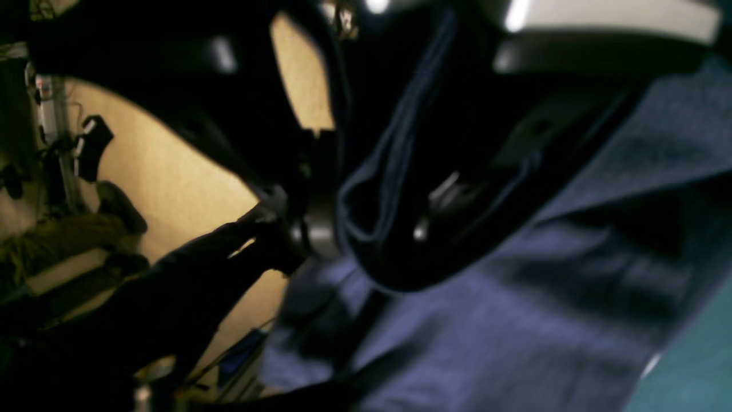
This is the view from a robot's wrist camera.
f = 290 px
Question: I'm checking: the T-shirt at (x=514, y=297) further than 300 millimetres from the camera? (yes/no)
Answer: No.

Question: depth of the point at (x=36, y=184)
Answer in millimetres. Number only.
Answer: 1609

Question: how far away is the point at (x=353, y=357) from the camera in this shot
Answer in millimetres. Number only.
Answer: 197

Question: How far from the camera would you say the point at (x=630, y=353) is in millimetres? Number only.
Answer: 138

Question: Please give distance of the point at (x=630, y=353) from the T-shirt at (x=514, y=297). Answer in millimetres. Number only.
Answer: 53

Question: Give the depth of the point at (x=342, y=305) relative to the camera. Answer in millimetres. Number only.
Answer: 199

Question: Order the point at (x=302, y=389) and the point at (x=86, y=271) by distance to the camera: which is closest?
Answer: point at (x=302, y=389)

Question: How far is the point at (x=179, y=155) from where the picture was taken in millimetres? Number only.
Answer: 1284

